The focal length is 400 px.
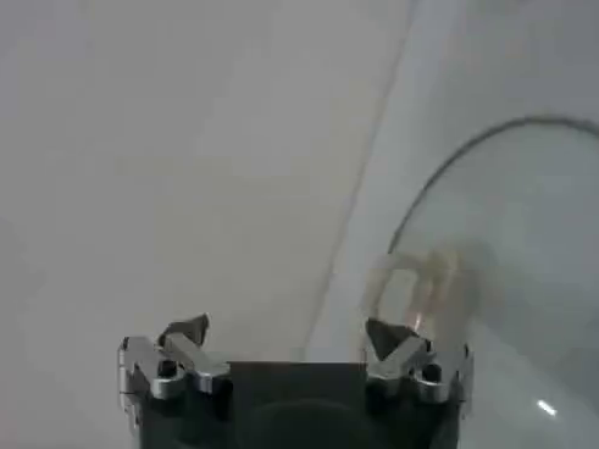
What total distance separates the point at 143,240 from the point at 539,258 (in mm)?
511

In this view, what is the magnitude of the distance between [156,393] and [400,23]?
54.8cm

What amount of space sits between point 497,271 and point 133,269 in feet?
1.662

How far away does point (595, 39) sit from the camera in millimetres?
211

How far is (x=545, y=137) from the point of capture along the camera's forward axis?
227 millimetres

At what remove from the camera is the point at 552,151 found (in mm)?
219

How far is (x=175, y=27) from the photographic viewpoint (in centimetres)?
51.9

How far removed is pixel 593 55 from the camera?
210 mm

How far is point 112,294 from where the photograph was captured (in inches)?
23.47

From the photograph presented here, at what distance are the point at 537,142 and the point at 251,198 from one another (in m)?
0.395

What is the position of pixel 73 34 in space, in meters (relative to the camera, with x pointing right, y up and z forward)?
(-0.300, 0.252, 0.514)

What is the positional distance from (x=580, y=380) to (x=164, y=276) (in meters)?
0.528

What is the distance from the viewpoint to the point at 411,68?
0.460 meters

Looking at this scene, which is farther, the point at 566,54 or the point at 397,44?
the point at 397,44

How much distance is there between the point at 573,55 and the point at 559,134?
0.144ft

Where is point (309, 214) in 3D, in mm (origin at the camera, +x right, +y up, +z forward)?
(13, 15, 580)

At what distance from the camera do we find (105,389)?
2.067ft

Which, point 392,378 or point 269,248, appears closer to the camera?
point 392,378

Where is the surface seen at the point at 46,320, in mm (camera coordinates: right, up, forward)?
(-398, -151, 602)

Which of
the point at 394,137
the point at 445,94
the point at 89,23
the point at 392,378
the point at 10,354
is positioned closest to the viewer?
the point at 392,378

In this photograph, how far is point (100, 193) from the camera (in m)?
0.562

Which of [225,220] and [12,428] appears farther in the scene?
[12,428]

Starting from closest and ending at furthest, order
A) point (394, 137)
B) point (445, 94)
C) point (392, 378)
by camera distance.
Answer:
point (392, 378) < point (445, 94) < point (394, 137)
